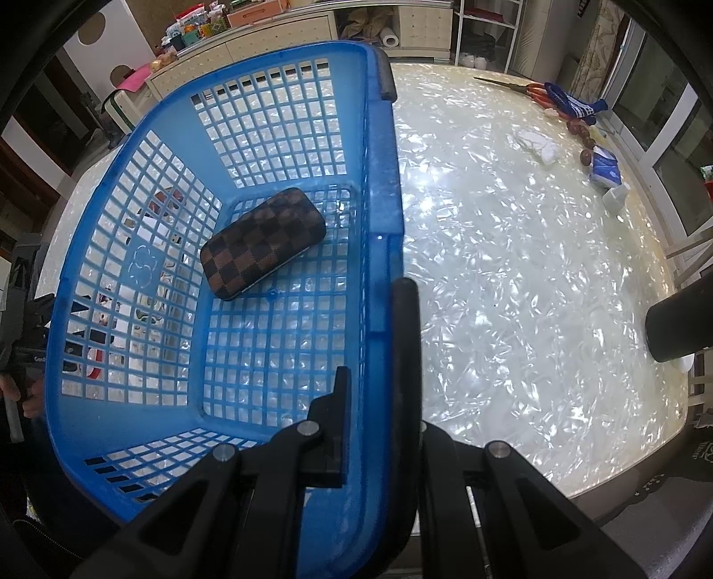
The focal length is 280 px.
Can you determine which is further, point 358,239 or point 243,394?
point 358,239

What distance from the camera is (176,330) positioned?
0.179 m

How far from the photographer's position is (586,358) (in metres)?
0.179

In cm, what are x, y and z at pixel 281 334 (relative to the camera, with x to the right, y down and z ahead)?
(-6.0, 2.3, 20.5)

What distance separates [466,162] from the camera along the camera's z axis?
243 millimetres

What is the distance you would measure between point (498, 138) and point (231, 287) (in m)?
0.329

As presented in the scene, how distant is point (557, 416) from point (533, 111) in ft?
1.344

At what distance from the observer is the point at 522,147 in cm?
24.7

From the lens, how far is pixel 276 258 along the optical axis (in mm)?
201

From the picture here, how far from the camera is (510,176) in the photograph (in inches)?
9.26

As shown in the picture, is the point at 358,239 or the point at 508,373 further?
the point at 358,239

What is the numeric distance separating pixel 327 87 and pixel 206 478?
23.5cm

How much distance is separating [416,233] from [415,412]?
18.6cm

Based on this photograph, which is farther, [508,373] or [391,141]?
[508,373]

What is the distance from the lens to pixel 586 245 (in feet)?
0.682

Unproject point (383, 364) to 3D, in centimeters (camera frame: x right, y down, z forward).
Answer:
(0.6, 1.6, 7.0)

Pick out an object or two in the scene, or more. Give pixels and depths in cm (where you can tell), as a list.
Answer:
- pearly white table [534,290]: 20.0 cm
- blue-and-white pack [604,165]
- blue basket [133,267]: 13.7 cm
- brown checkered case [263,242]: 20.1 cm

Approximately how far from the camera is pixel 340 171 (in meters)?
0.232
